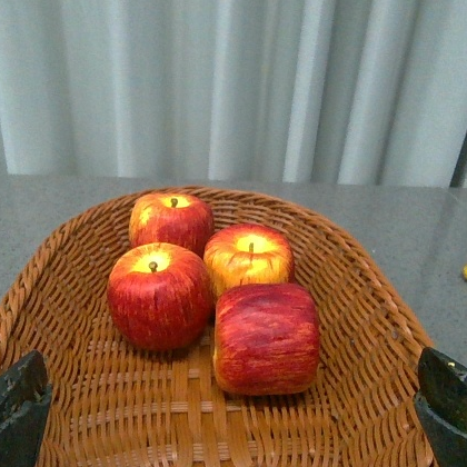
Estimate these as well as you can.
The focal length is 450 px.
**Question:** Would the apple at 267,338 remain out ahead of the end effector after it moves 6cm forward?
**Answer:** Yes.

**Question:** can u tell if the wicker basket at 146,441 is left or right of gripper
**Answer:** left

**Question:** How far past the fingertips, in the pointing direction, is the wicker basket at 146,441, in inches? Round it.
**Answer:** 3

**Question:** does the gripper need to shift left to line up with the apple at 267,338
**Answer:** No.

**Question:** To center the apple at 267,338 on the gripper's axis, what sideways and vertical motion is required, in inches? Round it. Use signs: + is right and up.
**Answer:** 1, -4

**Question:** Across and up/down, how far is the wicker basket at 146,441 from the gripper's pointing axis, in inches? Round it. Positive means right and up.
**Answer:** -1, -6

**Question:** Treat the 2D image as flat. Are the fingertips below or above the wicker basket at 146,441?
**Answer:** Above.

